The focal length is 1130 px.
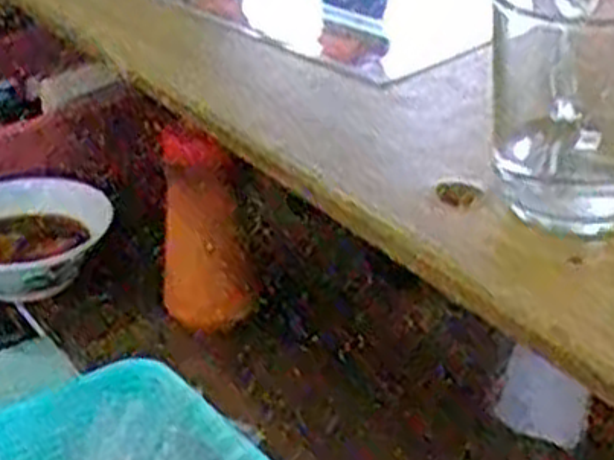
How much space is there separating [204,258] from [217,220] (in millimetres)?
37

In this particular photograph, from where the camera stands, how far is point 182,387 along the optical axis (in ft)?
2.099

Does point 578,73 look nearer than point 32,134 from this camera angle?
Yes

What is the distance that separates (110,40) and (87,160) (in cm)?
13.1

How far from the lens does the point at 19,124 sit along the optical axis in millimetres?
1101

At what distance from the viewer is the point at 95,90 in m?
1.110

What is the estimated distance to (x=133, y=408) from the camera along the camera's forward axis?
62.5 centimetres

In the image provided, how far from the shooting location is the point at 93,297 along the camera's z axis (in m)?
0.933

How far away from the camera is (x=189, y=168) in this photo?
92.6cm

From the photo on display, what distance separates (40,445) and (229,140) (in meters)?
0.381

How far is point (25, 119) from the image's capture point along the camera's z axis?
3.594ft

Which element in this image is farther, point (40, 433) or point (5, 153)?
point (5, 153)

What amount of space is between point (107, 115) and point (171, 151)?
0.246 metres

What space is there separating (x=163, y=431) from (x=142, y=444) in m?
0.014

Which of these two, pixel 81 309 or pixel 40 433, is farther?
pixel 81 309

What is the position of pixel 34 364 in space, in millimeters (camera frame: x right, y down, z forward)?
(-219, 108, 888)

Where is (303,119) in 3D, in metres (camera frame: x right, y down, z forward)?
(-0.004, -0.121, 1.243)

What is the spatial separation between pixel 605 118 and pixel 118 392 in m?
0.313

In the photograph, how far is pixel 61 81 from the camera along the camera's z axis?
3.536ft

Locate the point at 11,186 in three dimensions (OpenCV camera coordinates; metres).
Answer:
(-0.285, -0.042, 1.067)

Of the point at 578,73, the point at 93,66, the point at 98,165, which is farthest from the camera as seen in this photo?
the point at 98,165

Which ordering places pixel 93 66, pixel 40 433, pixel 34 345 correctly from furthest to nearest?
1. pixel 93 66
2. pixel 34 345
3. pixel 40 433

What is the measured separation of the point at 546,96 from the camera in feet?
1.536
